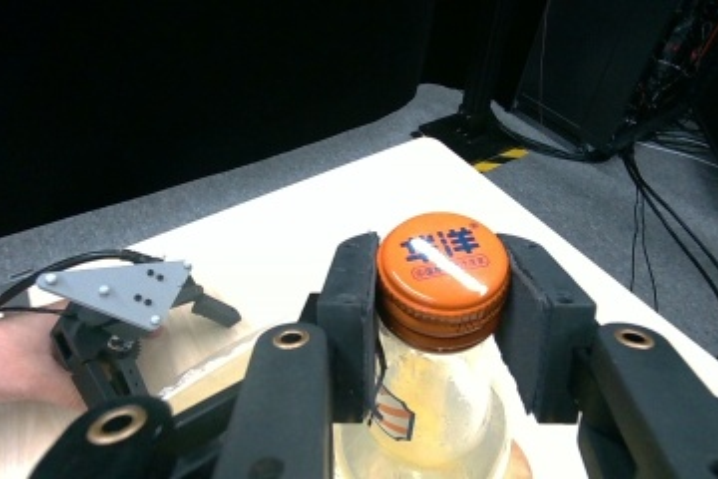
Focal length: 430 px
1. In the real world, how wide is the orange metal cap? Answer in cm.
2.5
